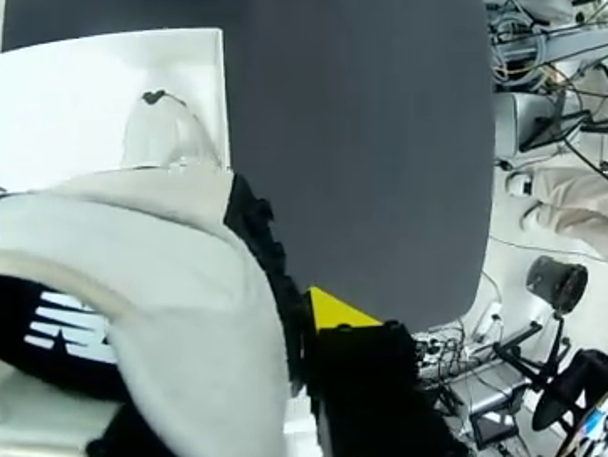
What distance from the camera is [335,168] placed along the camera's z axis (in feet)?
1.426

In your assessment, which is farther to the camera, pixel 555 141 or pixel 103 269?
pixel 555 141

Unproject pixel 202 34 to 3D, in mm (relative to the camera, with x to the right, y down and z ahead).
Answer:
(-77, -146, 232)

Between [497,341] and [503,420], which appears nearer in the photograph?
[503,420]

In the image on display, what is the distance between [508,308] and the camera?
166.0 cm

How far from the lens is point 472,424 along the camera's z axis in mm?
1330

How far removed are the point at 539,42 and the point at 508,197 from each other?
28.96 inches

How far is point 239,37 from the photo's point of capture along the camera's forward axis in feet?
1.193

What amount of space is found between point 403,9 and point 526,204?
1.479 m

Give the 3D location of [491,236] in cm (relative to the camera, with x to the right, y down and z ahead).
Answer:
(86.9, 6.7, 148.9)

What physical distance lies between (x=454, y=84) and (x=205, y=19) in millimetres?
349

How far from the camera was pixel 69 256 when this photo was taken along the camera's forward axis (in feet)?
0.229

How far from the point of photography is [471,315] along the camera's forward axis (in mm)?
1591

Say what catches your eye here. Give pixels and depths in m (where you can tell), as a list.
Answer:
- shoe [101,326]
- white shoebox [68,98]: 0.323 m

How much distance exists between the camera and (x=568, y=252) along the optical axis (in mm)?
1599

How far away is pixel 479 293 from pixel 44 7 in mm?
1842

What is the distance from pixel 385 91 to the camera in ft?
1.384

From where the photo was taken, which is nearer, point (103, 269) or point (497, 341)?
point (103, 269)
